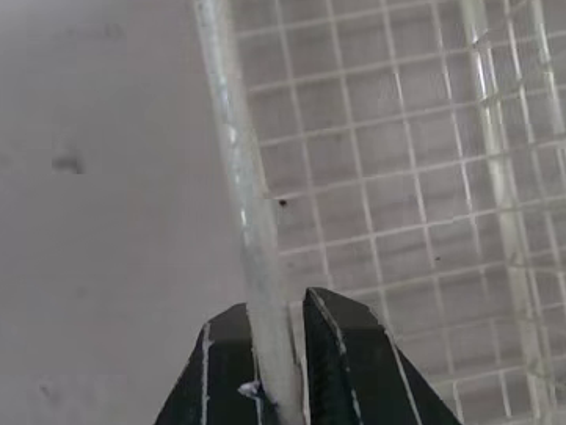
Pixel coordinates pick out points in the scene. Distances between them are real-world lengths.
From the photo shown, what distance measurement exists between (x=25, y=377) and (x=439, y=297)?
116mm

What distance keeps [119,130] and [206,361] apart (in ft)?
0.35

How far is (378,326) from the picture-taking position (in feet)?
0.26

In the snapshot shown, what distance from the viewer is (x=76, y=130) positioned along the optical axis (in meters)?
0.16

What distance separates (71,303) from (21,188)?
0.110 feet

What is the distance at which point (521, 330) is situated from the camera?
0.569 ft

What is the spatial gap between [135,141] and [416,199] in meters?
0.08

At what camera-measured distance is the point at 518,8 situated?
0.573 ft

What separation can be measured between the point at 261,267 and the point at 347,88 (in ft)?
0.35

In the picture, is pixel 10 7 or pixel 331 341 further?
pixel 10 7

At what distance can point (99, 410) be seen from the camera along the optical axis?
6.31 inches

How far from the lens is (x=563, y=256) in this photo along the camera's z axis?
17.4 cm

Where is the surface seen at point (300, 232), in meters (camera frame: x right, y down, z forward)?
(0.004, 0.006, 0.168)

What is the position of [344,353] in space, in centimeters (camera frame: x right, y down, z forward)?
(0.7, 1.7, 7.2)

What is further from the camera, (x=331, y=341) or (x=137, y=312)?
(x=137, y=312)

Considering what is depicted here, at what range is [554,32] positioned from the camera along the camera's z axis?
175 mm

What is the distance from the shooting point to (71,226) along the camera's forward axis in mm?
161

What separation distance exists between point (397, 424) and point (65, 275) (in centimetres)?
12.0

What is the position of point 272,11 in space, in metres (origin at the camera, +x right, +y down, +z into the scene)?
(-0.003, -0.054, 0.169)

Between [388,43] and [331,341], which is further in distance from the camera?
[388,43]

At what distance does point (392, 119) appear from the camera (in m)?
0.17
